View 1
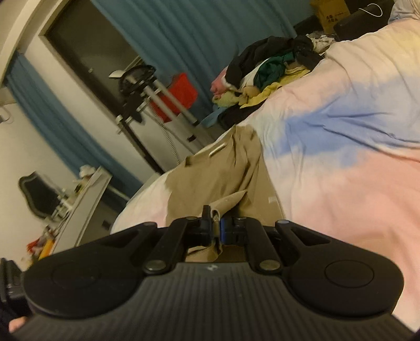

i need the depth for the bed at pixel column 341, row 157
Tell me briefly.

Looks like 26.5 cm.

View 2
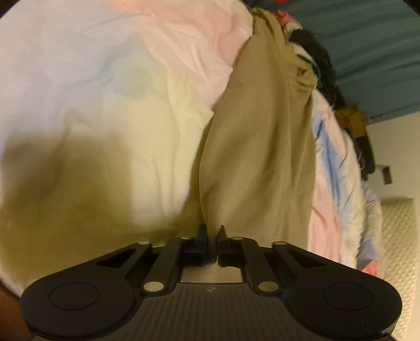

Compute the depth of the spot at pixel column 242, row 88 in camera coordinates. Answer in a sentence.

The depth is 22.2 cm.

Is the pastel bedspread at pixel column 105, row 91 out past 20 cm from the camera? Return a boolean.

False

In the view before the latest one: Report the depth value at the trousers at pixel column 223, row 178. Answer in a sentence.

That's 41.1 cm.

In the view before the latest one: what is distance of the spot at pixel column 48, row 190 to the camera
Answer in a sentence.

The camera is 127.5 cm from the spot at pixel column 48, row 190.

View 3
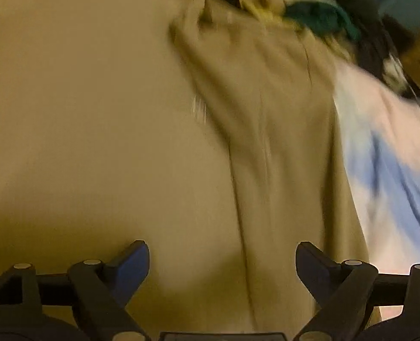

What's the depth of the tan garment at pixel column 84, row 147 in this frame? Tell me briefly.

Looks like 18.1 cm.

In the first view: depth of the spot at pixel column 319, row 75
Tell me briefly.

About 42.8 cm.

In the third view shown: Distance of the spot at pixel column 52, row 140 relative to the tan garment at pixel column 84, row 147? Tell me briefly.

Looks like 2.2 cm.

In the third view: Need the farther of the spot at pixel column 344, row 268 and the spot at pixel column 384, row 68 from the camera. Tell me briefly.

The spot at pixel column 384, row 68.

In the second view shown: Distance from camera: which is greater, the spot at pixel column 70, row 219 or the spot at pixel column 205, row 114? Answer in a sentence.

The spot at pixel column 205, row 114 is further away.

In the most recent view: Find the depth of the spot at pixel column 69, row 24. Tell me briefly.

Somewhere near 24.3 cm.

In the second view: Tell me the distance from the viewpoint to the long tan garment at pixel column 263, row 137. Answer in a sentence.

That's 22.1 cm.

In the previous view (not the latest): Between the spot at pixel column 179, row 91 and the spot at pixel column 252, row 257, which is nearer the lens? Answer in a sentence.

That's the spot at pixel column 252, row 257.

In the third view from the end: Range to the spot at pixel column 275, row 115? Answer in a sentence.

Its depth is about 45.3 cm.

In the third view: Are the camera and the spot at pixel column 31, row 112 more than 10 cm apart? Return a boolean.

True

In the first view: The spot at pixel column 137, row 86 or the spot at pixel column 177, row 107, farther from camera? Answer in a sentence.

That's the spot at pixel column 177, row 107.

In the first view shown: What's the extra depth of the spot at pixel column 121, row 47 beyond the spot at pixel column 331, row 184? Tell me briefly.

116.3 cm more distance.

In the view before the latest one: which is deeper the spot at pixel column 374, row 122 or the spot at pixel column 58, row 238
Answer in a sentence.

The spot at pixel column 374, row 122 is the farther one.

